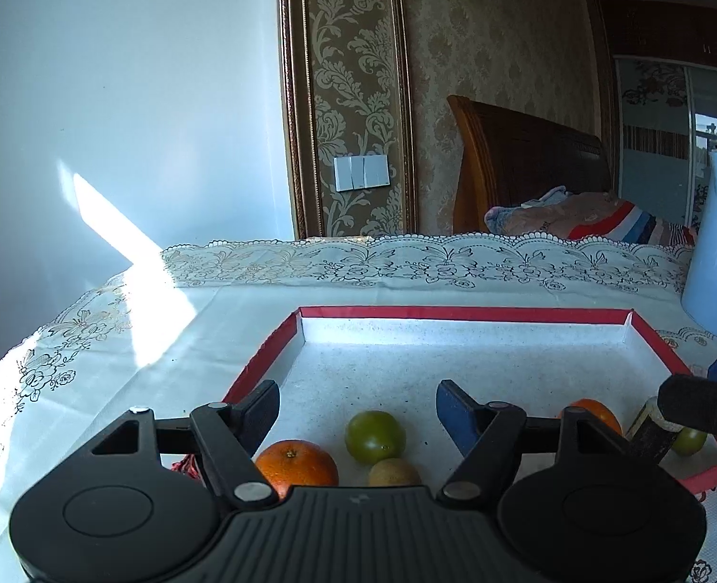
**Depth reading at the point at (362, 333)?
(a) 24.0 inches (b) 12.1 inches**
(b) 12.1 inches

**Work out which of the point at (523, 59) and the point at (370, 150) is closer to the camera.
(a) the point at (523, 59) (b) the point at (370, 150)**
(b) the point at (370, 150)

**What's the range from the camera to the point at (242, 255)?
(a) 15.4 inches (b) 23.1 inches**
(b) 23.1 inches

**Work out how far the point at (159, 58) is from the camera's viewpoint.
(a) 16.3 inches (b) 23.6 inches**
(b) 23.6 inches

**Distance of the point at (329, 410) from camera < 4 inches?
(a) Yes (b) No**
(b) No

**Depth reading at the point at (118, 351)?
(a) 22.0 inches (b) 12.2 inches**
(b) 12.2 inches

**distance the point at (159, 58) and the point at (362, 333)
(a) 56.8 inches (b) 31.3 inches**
(b) 31.3 inches

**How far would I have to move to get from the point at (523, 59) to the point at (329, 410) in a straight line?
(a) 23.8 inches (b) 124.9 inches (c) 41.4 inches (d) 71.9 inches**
(d) 71.9 inches

